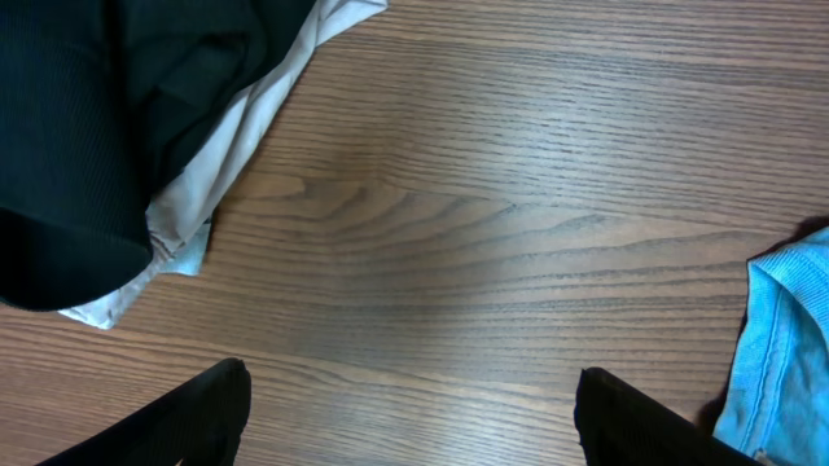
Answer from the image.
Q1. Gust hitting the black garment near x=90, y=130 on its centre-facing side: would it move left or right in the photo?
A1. left

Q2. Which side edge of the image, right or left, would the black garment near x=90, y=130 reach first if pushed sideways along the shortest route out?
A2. left

